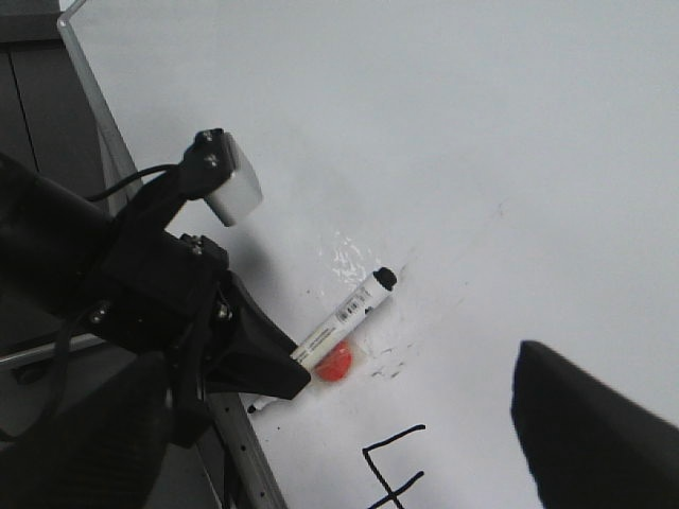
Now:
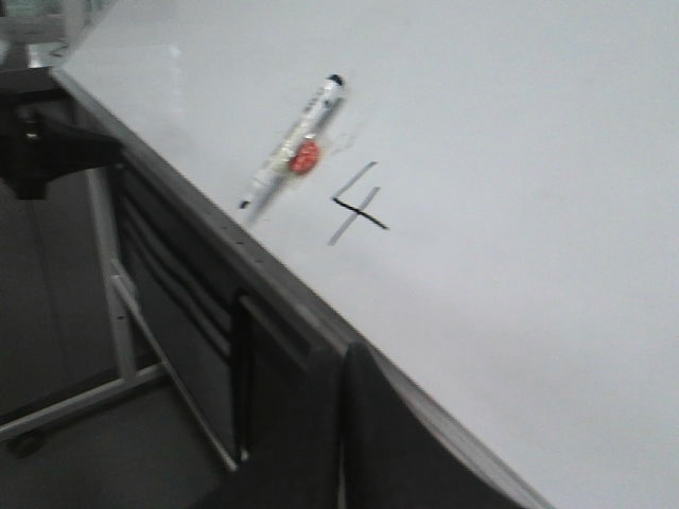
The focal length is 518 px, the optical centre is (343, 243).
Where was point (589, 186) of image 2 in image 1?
out of view
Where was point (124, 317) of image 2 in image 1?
hidden
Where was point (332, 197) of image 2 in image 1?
[362, 447]
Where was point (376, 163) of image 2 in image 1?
[423, 428]
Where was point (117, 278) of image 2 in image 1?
hidden
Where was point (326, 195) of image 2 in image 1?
[355, 437]
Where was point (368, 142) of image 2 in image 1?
[420, 386]
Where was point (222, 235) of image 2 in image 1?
[223, 425]
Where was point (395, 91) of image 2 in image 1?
[467, 324]
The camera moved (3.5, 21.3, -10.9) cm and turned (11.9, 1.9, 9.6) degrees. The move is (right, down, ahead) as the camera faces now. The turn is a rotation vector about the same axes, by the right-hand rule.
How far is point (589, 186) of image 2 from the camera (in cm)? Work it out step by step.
Match in image 1: out of view, so can't triangulate
Depth ≈ 28.8 cm
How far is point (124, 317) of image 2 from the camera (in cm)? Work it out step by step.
Match in image 1: hidden, so can't triangulate
Depth ≈ 123.1 cm
